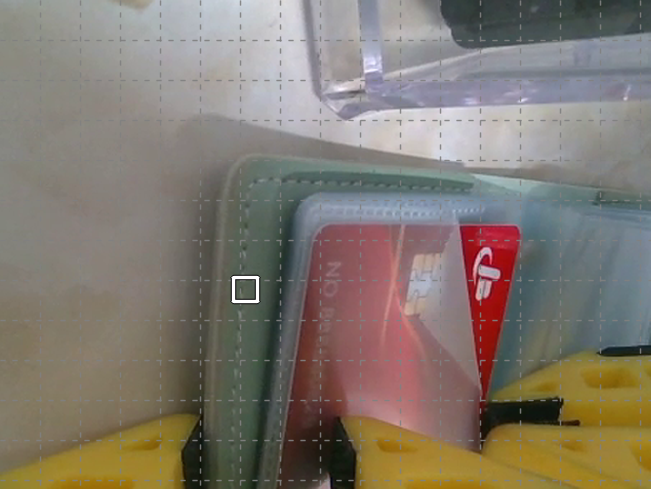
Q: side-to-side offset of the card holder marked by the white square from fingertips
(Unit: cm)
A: Left by 0.4 centimetres
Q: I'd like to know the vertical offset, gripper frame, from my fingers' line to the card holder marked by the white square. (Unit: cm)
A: Up by 2.8 centimetres
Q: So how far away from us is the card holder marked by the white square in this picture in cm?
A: 8.4 centimetres
